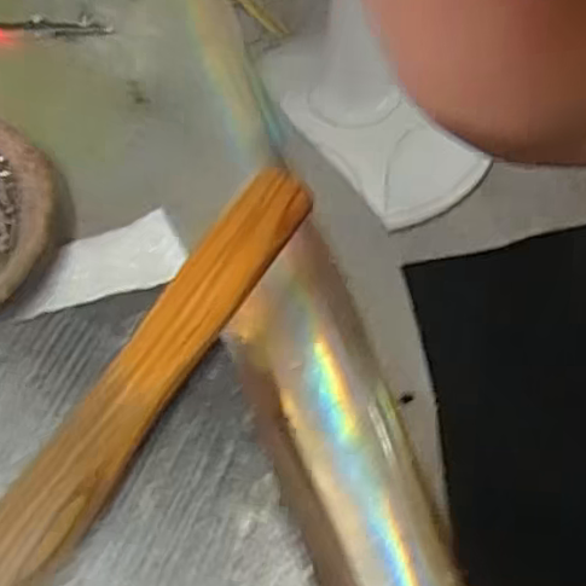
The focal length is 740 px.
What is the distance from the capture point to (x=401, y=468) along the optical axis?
0.236 metres

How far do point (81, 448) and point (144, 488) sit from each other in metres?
0.020

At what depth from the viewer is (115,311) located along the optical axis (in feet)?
0.638

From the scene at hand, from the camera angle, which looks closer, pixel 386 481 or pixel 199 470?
pixel 199 470

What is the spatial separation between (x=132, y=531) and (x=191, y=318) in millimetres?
52

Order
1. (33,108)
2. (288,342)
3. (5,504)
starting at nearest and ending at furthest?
(5,504) → (288,342) → (33,108)

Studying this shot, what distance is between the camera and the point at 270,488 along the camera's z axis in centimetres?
16.8

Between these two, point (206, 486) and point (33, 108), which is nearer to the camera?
point (206, 486)

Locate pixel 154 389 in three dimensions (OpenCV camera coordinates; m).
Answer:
(-0.032, 0.022, 0.167)

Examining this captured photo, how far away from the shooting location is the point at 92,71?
33.1 cm

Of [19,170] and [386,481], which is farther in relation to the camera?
[19,170]

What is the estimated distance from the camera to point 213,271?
0.187 meters

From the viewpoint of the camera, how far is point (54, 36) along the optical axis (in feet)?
1.118

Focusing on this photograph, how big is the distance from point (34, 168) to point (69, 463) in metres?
0.157

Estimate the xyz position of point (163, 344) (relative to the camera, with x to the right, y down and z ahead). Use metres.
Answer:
(-0.031, 0.012, 0.174)

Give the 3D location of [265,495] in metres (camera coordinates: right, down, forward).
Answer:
(-0.006, 0.047, 0.167)

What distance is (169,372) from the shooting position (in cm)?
17.0

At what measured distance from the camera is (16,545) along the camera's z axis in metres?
0.142

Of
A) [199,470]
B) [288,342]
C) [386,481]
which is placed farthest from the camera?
[288,342]

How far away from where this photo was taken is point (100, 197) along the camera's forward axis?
292mm

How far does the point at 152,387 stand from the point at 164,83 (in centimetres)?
19.2

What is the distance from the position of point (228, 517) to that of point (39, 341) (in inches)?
2.70

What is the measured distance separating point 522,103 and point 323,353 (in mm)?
98
